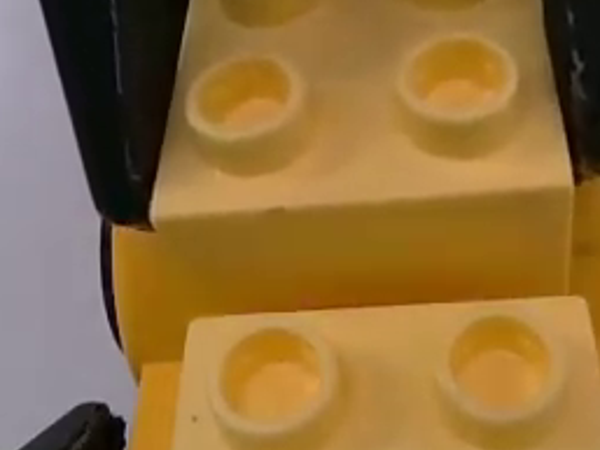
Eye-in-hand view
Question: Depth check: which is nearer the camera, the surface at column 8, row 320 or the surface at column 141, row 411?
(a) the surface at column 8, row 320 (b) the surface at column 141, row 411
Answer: b

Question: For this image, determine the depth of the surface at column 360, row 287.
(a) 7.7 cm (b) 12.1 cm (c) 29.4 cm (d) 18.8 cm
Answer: a

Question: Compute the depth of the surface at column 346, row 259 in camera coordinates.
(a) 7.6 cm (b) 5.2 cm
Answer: a

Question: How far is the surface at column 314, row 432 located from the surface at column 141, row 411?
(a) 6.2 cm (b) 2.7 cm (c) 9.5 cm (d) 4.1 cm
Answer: b

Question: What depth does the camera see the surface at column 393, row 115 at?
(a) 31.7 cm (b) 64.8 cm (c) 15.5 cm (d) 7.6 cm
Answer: d

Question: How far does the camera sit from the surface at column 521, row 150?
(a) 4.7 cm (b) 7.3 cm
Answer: b

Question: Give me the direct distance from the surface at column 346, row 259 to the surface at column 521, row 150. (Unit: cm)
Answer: 1.7 cm.

